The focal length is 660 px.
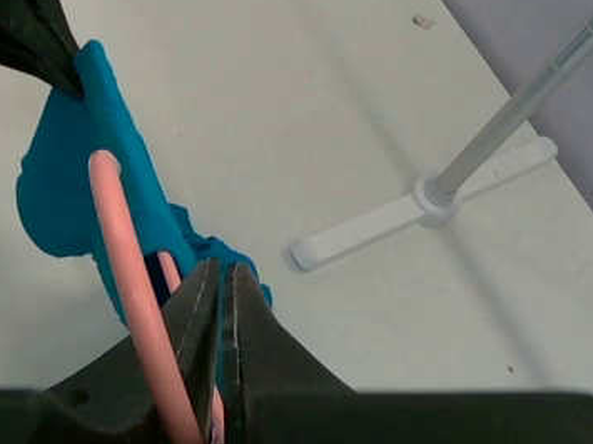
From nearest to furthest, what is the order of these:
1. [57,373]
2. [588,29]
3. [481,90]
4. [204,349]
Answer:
[204,349] → [588,29] → [57,373] → [481,90]

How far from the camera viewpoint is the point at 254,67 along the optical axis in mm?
789

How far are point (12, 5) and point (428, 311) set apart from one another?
51.8 cm

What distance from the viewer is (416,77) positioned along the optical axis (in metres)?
0.847

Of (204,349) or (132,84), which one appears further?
(132,84)

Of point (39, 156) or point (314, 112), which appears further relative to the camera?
point (314, 112)

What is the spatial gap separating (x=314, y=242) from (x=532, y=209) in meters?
0.288

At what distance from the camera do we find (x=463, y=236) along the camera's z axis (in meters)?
0.752

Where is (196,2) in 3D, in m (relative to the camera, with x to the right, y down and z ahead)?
(-0.128, -0.279, 0.815)

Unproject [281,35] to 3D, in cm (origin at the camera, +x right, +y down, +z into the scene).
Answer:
(-2.0, -23.7, 82.5)

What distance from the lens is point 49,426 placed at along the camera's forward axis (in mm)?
34

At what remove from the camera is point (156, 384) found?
0.077 m

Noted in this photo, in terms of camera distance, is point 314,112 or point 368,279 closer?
point 368,279

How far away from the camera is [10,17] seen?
0.306 meters

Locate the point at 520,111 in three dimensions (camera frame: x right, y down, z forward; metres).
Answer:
(0.196, -0.098, 0.585)

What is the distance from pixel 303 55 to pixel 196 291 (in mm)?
734

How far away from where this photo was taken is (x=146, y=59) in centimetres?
75.4

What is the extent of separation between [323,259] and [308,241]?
0.024 metres

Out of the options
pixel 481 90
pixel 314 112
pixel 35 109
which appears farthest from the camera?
pixel 481 90

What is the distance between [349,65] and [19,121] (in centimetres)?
40.4

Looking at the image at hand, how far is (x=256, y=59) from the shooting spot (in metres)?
0.796

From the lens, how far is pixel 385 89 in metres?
0.825

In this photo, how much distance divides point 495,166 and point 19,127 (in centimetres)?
54.2
